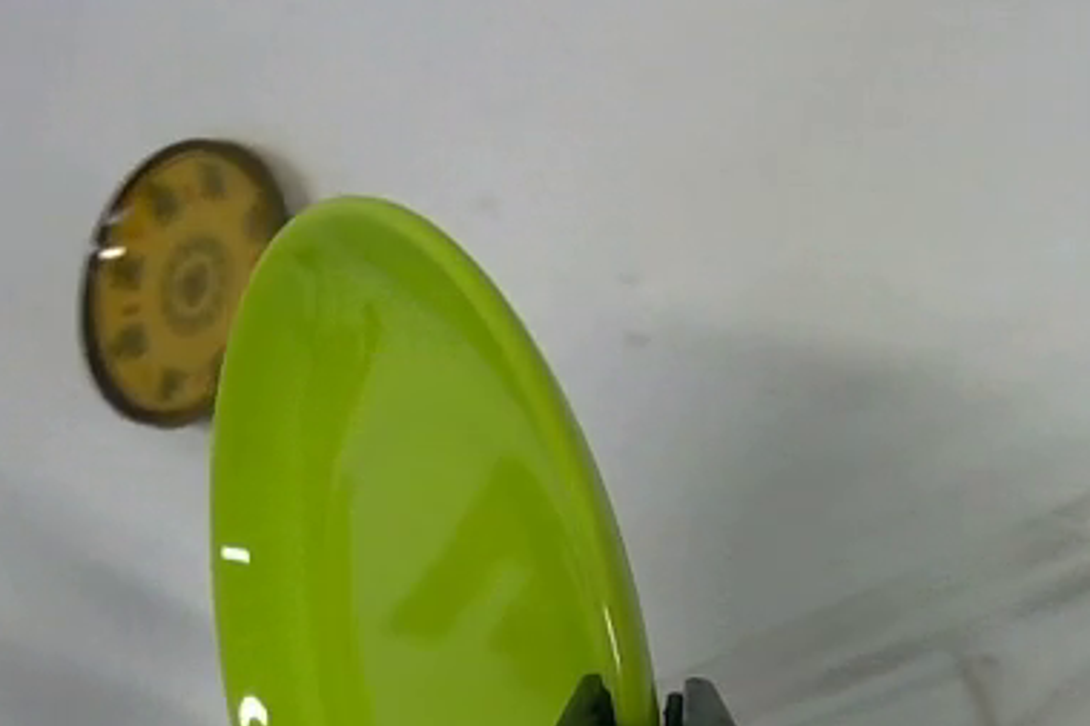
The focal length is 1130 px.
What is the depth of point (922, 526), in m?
0.412
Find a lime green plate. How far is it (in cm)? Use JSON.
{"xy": [414, 583], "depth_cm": 20.8}
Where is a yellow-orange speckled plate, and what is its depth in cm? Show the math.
Location: (176, 282)
Opposite edges: (117, 408), (227, 140)
Span in pixels = sqrt((227 - 117)**2 + (408 - 140)**2) = 290 px
Physical span ~ 15.2 cm
Distance from the camera = focal length * physical span / span in pixels = 1130 * 15.2 / 290 = 59.2 cm
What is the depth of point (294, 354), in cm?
21.8
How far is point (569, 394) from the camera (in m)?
0.491
